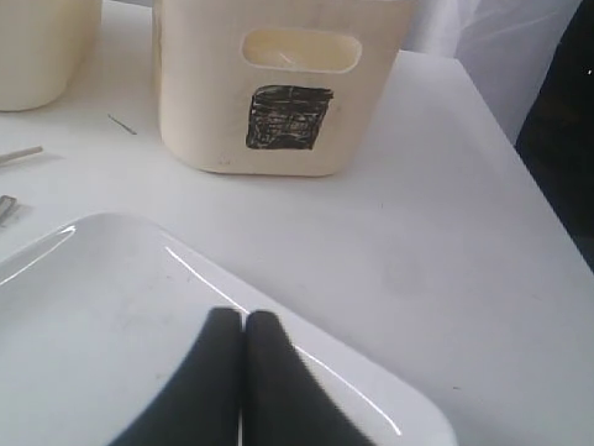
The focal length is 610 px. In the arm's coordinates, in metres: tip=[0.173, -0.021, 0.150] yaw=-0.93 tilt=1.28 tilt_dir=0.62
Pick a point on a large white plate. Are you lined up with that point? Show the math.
Large white plate: pixel (73, 339)
Spot straight below the gripper: below the image
Offset right in the image: about -0.066 m
Offset up in the image: about 0.117 m
Image right, in the arm's axes = (cos(yaw), sin(yaw)) = (cos(-0.93), sin(-0.93)) = (0.598, -0.802)
Image up, in the arm's axes = (-sin(yaw), cos(yaw)) = (0.802, 0.598)
Move = offset right * image right + offset up * image up = -0.066 * (0.598, -0.802) + 0.117 * (0.802, 0.598) = (0.054, 0.123) m
Target = tip + move = (0.173, -0.021) + (0.054, 0.123) = (0.227, 0.102) m
Distance to move = sqrt(0.054^2 + 0.123^2) = 0.134 m
Lined up (within 0.02 m)? 0.134 >= 0.02, so no
